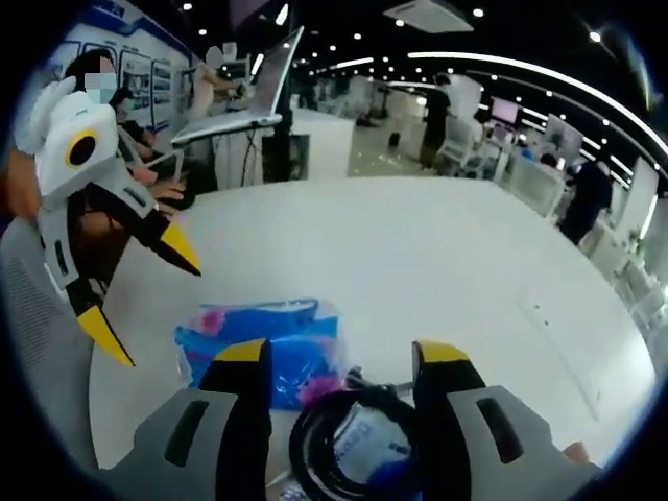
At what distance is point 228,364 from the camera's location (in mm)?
78

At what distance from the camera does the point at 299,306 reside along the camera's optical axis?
220 mm

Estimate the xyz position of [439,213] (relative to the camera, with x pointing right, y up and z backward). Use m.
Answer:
(0.216, 0.071, -0.436)

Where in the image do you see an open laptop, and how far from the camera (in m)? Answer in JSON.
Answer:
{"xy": [273, 80], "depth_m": 0.417}

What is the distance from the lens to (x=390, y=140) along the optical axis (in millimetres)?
4224

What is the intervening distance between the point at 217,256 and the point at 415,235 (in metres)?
0.31

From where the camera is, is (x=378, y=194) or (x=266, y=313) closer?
(x=266, y=313)

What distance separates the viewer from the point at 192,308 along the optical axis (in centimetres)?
19.8

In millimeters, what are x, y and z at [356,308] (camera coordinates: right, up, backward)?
(19, -65, -229)

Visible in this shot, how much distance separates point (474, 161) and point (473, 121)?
53.3cm

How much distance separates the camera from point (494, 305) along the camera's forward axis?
24.1 centimetres

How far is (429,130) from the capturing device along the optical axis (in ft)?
9.28

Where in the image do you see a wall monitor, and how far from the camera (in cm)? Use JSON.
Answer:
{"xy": [504, 110], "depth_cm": 195.2}

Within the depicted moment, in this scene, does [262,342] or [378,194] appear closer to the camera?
[262,342]

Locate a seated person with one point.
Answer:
(123,130)

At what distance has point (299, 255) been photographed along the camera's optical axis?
0.29m

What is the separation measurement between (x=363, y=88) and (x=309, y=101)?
1.29 metres

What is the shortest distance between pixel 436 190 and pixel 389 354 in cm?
49.2

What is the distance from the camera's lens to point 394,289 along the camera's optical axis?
25.5 centimetres

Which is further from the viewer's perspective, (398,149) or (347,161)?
(398,149)
